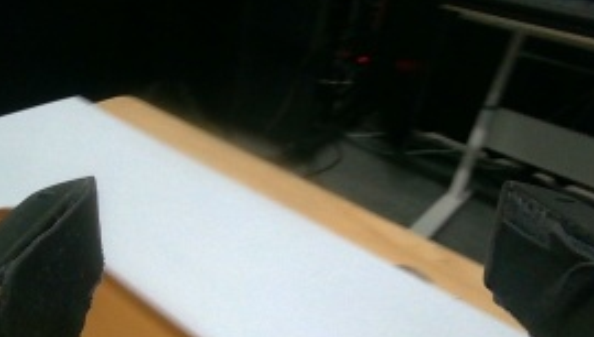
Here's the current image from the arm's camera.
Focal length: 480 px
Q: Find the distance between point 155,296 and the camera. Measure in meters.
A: About 0.398 meters from the camera.
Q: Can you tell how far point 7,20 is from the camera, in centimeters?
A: Somewhere near 113.0 centimeters.
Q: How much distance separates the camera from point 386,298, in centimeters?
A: Depth: 45.1 centimeters.
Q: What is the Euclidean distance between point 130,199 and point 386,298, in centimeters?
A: About 28.4 centimeters.
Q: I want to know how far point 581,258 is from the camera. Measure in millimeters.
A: 74 millimeters or so.
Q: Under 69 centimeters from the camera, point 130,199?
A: yes
